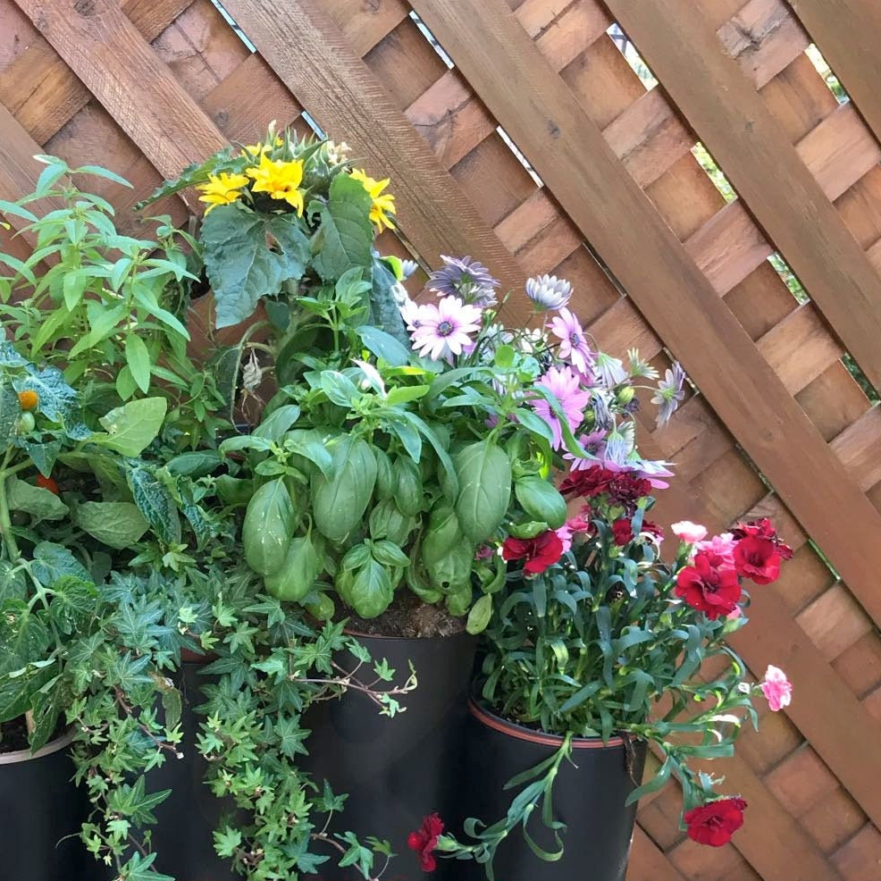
Query: Estimate the green plant leaf @ (249, 256)'s real width, not how big it looks in the image. I need it in meters. Answer in JSON.
Result: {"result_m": 0.07}
Query: What's the distance to the green plant leaf @ (249, 256) from the camera position in meters? Answer in JSON.
Result: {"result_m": 1.29}
